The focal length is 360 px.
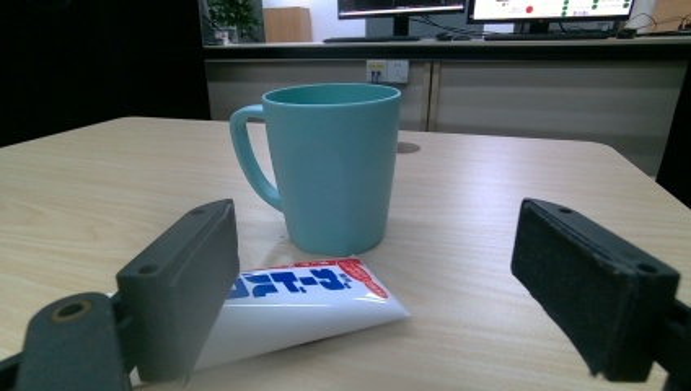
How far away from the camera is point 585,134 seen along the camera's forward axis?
1286mm

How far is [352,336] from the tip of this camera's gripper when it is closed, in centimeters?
8.7

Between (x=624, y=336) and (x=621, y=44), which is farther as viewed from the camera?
(x=621, y=44)

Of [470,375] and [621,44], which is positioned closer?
[470,375]

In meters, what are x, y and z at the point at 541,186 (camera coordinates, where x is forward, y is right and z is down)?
(0.327, 0.183, -0.008)

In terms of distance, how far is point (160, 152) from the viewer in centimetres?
46.1

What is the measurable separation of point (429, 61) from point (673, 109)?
2.697ft

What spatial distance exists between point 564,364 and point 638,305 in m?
0.117

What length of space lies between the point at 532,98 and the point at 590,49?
23.0cm

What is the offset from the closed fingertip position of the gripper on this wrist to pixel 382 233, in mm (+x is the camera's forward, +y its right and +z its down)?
(133, 17, 20)

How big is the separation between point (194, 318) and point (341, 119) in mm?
136

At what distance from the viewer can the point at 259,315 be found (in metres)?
0.152

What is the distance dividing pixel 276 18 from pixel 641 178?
196.0 cm

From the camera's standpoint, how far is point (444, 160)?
399 millimetres

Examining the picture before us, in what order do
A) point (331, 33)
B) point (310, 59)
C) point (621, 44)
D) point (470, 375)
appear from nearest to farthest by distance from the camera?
point (470, 375) → point (621, 44) → point (310, 59) → point (331, 33)

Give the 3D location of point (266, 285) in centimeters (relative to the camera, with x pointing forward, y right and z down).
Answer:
(16.6, -3.7, 4.3)

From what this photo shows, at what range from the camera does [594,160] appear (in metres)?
0.389

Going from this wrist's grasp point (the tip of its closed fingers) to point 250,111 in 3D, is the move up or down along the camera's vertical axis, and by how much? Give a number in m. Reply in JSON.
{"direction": "up", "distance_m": 0.062}

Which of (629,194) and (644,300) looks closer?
(644,300)

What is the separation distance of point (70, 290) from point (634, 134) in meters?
1.584

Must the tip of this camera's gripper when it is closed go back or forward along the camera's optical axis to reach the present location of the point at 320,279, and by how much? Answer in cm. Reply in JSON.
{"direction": "forward", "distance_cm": 6.7}

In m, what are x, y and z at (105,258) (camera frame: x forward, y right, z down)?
(0.241, -0.164, 0.043)

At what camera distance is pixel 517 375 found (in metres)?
0.151

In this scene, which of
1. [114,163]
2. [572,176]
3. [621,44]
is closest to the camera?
[572,176]

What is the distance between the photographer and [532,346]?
0.165 metres

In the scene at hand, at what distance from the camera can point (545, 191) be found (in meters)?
0.318

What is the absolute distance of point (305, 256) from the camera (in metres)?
0.237
